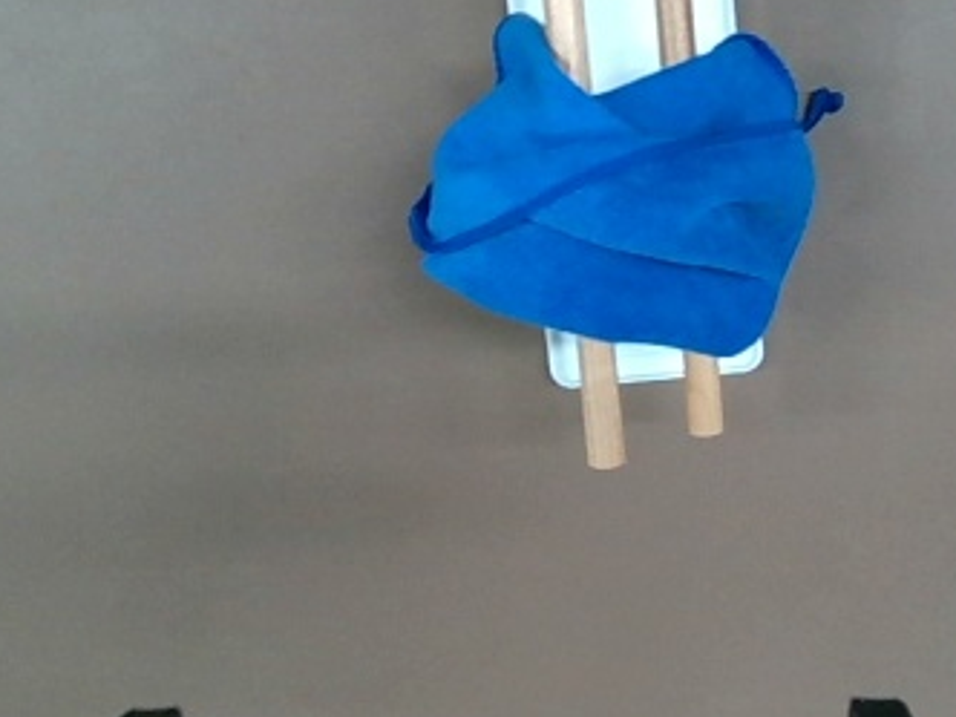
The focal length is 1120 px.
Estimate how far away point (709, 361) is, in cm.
45.5
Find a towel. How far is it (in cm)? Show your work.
Pixel: (632, 214)
Edges: (575, 333), (650, 75)
Apparent size = sqrt((650 - 575)**2 + (333 - 75)**2) = 269 px
Physical size ~ 9.9 cm
Depth = focal length * physical size / apparent size = 1120 * 9.9 / 269 = 41.2 cm
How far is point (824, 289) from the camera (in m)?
0.548
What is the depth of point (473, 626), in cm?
58.7
